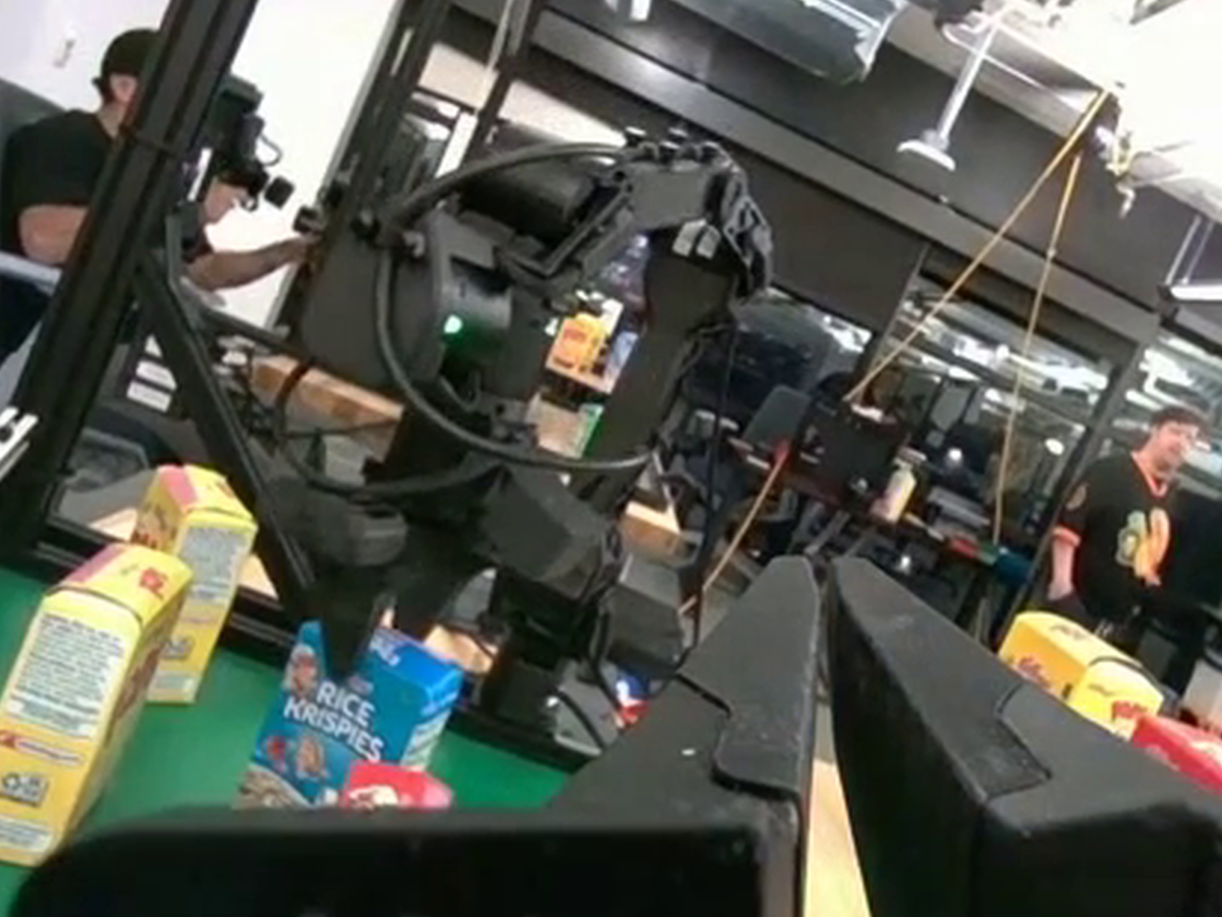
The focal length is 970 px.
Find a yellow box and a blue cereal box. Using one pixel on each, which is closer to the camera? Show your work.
Yellow box: pixel (197, 523), depth ≈ 54.4 cm
Blue cereal box: pixel (360, 719), depth ≈ 47.5 cm
Compare the depths: 47.5 < 54.4
Closer to the camera: blue cereal box
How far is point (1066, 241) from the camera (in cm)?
477.4
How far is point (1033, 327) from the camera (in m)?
4.775
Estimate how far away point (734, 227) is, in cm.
64.6
